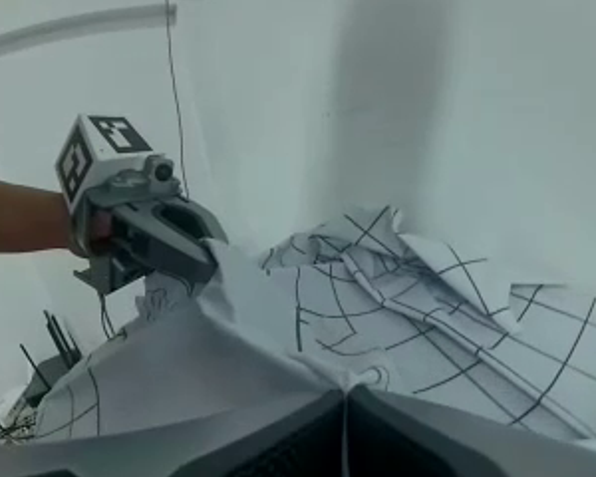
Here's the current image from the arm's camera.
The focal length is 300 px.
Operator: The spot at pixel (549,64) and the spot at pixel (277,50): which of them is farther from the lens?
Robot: the spot at pixel (277,50)
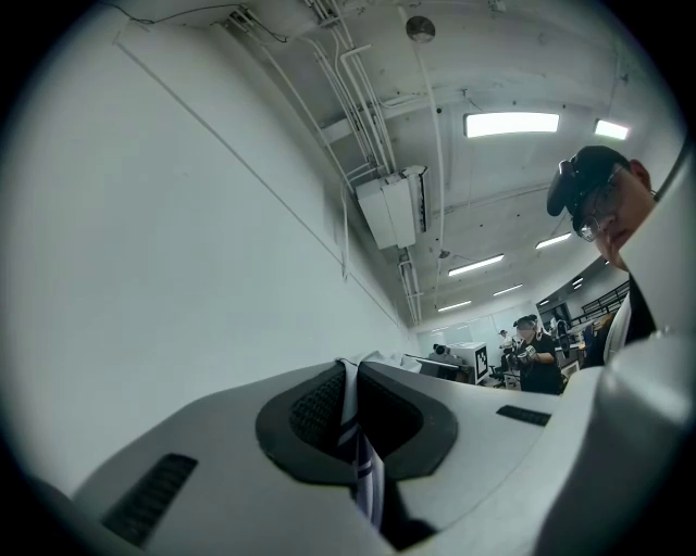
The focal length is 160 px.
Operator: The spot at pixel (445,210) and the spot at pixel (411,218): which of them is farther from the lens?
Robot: the spot at pixel (445,210)
